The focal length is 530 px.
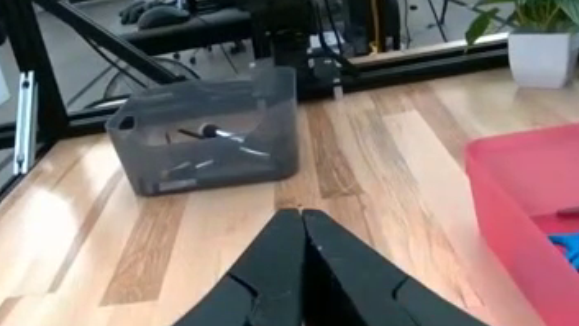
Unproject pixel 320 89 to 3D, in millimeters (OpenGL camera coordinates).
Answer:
(42, 104, -747)

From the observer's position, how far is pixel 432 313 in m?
0.067

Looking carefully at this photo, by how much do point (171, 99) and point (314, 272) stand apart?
59.0cm

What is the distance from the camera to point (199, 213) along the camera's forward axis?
1.659 feet

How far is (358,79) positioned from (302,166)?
248mm

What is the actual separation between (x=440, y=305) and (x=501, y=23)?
2.250 feet

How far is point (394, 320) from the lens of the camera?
0.064 metres

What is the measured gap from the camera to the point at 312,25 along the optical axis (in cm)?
70.6

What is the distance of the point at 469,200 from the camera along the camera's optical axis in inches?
18.18

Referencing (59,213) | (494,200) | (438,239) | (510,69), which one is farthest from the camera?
(510,69)

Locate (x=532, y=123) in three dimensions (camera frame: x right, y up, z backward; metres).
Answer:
(0.253, 0.042, -0.575)

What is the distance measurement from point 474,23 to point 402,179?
32.0cm

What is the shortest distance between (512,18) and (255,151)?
366mm

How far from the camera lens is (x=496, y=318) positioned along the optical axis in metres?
0.336

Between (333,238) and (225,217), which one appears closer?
(333,238)

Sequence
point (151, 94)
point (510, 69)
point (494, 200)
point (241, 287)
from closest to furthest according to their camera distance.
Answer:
point (241, 287) < point (494, 200) < point (151, 94) < point (510, 69)

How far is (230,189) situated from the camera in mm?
543

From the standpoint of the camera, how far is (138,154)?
0.534 meters

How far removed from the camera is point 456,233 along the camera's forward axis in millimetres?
420

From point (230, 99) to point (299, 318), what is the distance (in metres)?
0.601

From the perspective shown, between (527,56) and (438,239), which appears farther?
(527,56)

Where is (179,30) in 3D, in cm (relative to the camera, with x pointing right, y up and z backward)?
(-23.5, 28.3, -110.8)
